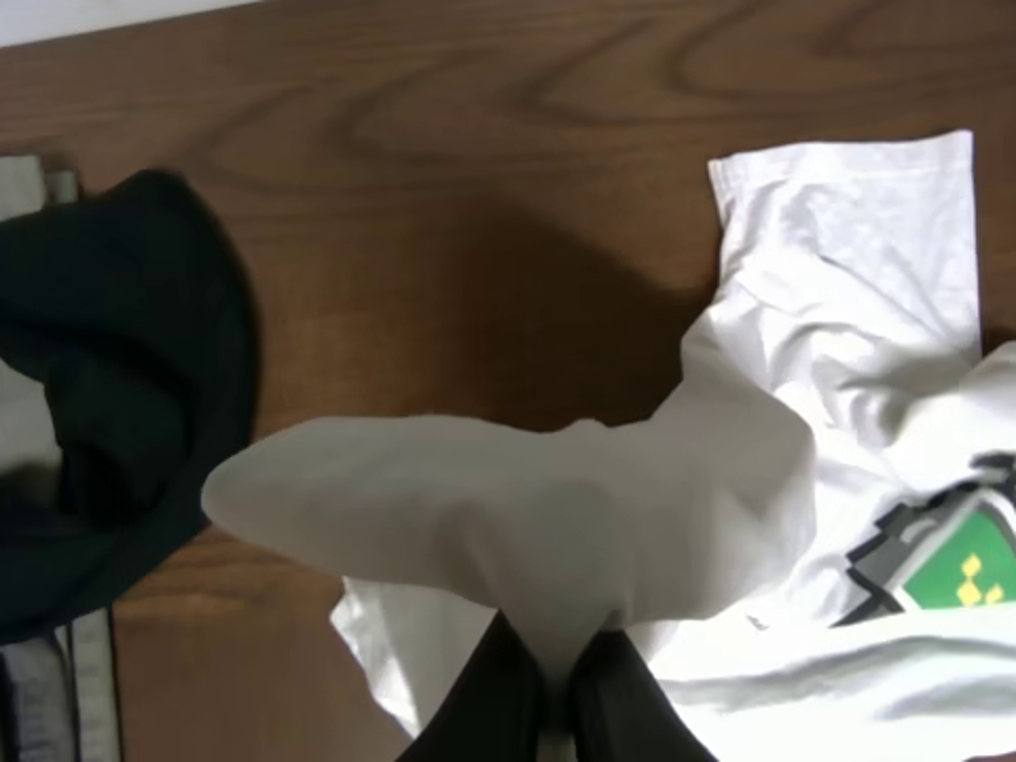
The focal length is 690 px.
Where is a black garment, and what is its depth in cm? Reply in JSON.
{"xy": [98, 293], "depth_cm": 35.7}
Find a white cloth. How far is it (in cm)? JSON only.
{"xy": [837, 329], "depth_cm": 38.8}
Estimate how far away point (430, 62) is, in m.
0.42
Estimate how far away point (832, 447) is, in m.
0.35
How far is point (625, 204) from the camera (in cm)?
40.2
